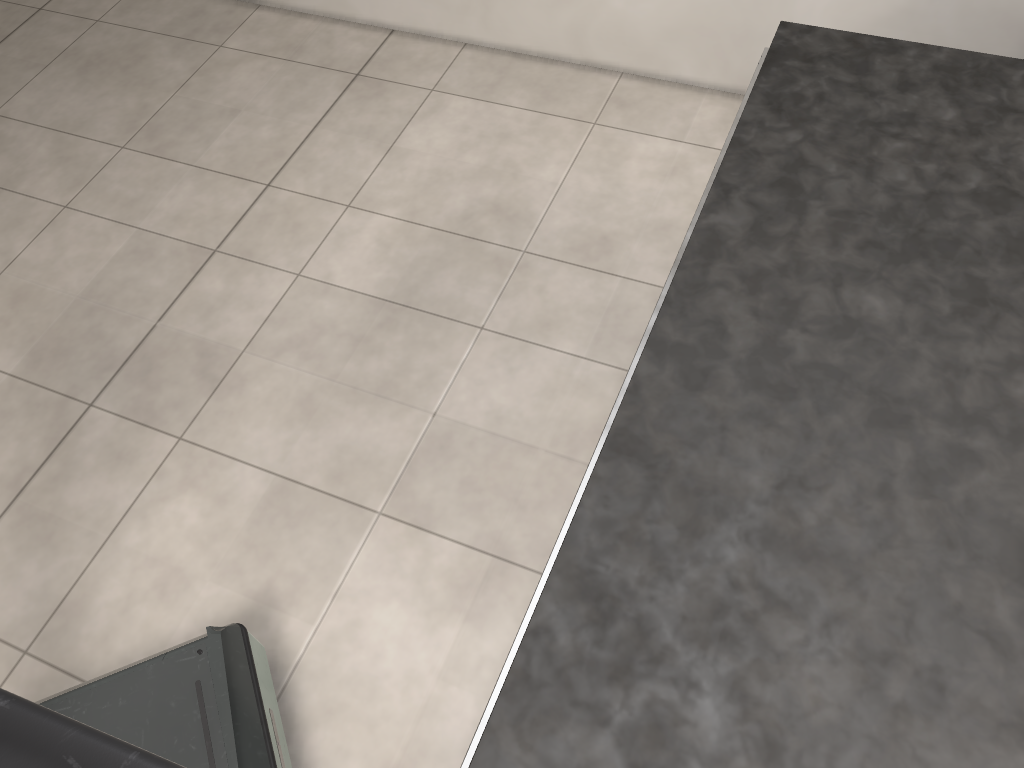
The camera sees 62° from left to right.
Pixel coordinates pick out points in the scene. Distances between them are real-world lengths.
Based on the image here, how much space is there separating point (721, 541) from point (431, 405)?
4.191 feet

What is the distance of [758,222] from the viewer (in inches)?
51.69

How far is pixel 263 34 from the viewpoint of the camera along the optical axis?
3229 millimetres

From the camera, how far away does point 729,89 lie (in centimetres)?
280.4

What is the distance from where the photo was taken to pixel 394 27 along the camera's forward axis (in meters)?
3.165

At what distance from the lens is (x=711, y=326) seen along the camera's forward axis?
1208 millimetres

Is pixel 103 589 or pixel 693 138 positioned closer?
pixel 103 589

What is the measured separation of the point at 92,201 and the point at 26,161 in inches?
14.66

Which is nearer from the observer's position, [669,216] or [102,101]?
[669,216]

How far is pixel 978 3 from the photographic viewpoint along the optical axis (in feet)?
7.508

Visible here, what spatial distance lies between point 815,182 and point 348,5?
238.8 centimetres

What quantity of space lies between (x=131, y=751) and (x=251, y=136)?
9.262ft

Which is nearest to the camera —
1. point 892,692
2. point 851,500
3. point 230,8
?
point 892,692

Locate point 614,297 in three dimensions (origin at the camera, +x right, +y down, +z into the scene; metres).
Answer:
(0.285, -0.241, 2.361)

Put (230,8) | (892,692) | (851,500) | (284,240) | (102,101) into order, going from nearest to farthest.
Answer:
1. (892,692)
2. (851,500)
3. (284,240)
4. (102,101)
5. (230,8)

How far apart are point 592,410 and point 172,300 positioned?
4.223ft

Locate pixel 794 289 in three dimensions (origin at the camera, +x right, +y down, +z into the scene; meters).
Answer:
(0.411, -0.137, 1.233)

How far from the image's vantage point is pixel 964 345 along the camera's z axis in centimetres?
115.4

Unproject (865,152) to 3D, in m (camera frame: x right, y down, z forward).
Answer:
(0.575, -0.377, 1.380)

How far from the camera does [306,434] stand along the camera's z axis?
2189 millimetres

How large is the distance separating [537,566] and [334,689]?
1.682ft

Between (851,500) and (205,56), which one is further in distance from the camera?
(205,56)

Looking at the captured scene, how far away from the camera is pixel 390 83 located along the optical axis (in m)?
2.993
